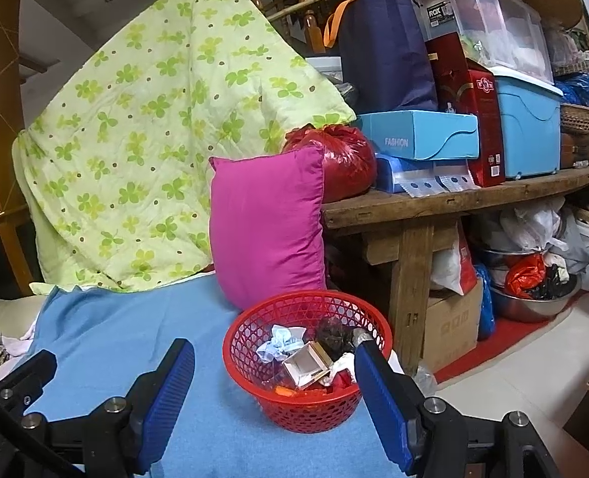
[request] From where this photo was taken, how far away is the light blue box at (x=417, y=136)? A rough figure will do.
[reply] 59 centimetres
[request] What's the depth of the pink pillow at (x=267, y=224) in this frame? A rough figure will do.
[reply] 56 centimetres
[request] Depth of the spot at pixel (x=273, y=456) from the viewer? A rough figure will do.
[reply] 36 centimetres
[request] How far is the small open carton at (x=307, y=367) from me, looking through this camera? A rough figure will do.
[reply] 38 centimetres
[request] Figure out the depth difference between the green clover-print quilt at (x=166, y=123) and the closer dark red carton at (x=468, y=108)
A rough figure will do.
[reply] 50 centimetres
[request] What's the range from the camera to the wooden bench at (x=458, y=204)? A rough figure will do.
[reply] 65 centimetres
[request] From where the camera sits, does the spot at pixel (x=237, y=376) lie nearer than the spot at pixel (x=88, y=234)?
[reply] yes
